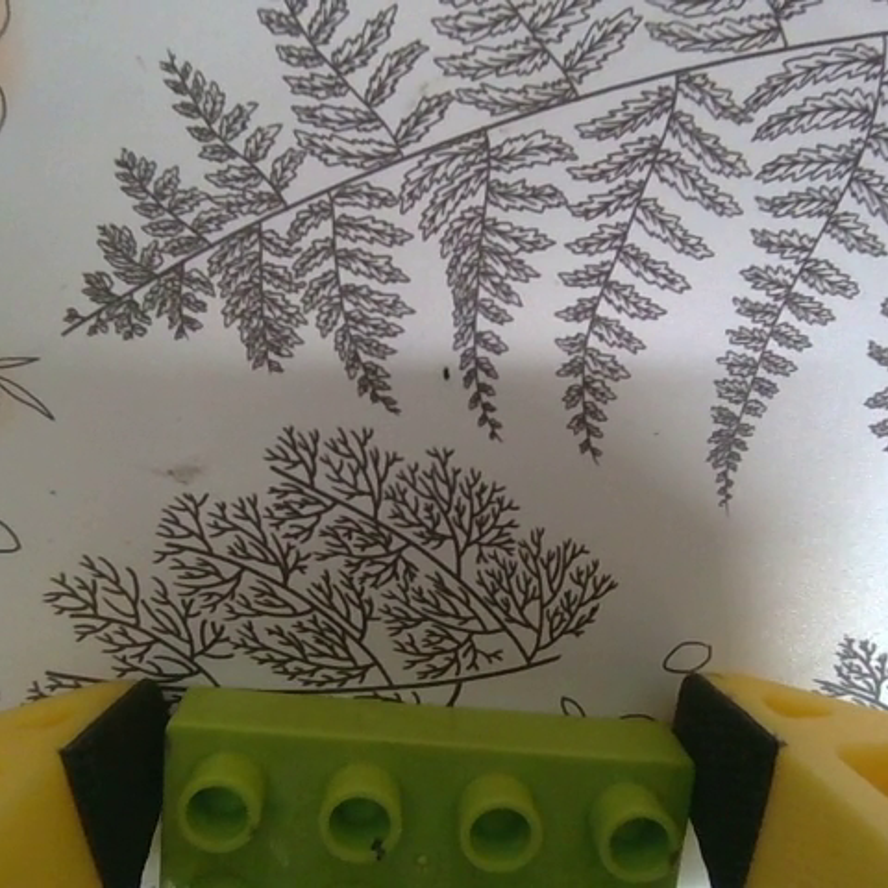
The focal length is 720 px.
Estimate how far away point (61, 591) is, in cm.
9.1
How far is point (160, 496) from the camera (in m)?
0.089
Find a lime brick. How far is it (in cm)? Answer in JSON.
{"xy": [428, 740], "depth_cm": 8.5}
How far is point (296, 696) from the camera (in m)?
0.093
